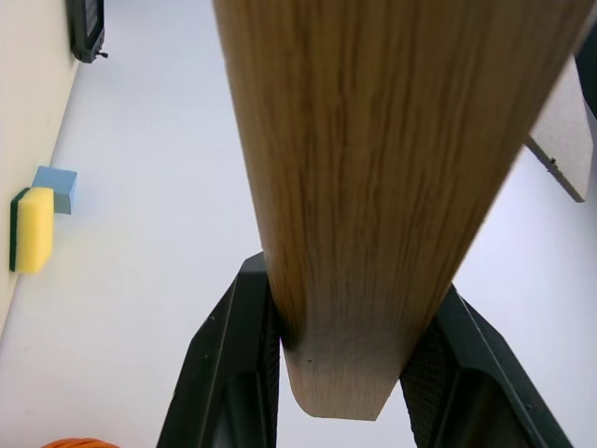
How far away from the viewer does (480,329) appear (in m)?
0.065

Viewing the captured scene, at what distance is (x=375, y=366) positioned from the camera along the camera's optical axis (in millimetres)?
79

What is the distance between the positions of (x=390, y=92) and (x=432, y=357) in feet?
0.155

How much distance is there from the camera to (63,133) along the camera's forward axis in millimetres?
598

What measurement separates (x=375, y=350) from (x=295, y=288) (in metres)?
0.024

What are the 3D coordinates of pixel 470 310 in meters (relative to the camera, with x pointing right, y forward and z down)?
(0.032, 0.068, 0.016)

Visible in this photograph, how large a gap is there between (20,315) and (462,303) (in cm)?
58.6

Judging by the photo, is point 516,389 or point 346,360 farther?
point 346,360

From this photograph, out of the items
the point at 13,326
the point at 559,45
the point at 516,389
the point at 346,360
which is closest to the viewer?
the point at 559,45

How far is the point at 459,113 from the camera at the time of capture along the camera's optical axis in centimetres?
4.1

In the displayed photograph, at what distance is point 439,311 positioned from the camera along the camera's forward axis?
0.067m

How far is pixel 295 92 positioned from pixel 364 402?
88 mm

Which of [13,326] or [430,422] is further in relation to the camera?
[13,326]

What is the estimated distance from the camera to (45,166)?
515mm

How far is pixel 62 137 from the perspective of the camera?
0.594 metres

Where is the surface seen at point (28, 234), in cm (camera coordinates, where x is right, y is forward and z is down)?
(-32.4, 42.9, 1.2)

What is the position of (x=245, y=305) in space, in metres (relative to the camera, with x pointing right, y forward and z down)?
(-0.010, 0.067, 0.015)

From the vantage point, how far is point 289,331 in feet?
0.242

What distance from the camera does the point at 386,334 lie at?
6.8 cm

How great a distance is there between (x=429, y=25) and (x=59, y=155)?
68.0 centimetres

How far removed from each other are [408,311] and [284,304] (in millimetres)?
22

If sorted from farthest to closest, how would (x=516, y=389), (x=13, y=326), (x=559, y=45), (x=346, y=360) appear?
(x=13, y=326) > (x=346, y=360) > (x=516, y=389) > (x=559, y=45)

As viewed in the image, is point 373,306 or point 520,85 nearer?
point 520,85
